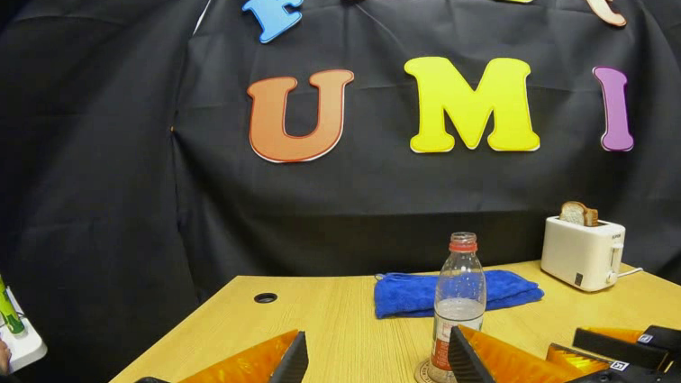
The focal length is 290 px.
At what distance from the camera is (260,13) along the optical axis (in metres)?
0.733

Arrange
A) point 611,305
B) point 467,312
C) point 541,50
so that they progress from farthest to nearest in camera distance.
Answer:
point 541,50
point 611,305
point 467,312

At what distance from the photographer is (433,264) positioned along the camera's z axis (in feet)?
2.126

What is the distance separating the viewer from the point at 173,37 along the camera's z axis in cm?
64.7

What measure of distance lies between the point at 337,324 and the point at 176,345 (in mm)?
281

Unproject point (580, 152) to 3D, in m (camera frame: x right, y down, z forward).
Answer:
(0.617, -0.135, 0.556)

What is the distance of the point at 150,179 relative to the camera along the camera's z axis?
63.7 cm

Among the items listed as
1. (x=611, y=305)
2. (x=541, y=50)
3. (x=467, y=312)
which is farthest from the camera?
(x=541, y=50)

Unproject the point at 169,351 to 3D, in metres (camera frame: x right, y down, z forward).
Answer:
(-0.276, 0.262, 0.321)

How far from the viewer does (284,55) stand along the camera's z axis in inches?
28.08

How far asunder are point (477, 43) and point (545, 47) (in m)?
0.211

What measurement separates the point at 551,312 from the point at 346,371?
0.367m

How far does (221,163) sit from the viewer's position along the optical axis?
710mm

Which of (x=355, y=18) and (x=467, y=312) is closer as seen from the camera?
(x=467, y=312)

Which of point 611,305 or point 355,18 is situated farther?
point 355,18

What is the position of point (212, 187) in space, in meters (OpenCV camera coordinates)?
(-0.347, -0.017, 0.724)

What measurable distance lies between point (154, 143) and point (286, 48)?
0.457 meters

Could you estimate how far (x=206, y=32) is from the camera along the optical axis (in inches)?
28.42

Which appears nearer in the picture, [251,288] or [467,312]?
[467,312]

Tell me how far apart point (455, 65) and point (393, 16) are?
0.773ft

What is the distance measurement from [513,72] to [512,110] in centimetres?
12.5

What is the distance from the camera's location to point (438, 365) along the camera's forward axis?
0.853 ft

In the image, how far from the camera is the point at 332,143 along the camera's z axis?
26.58 inches
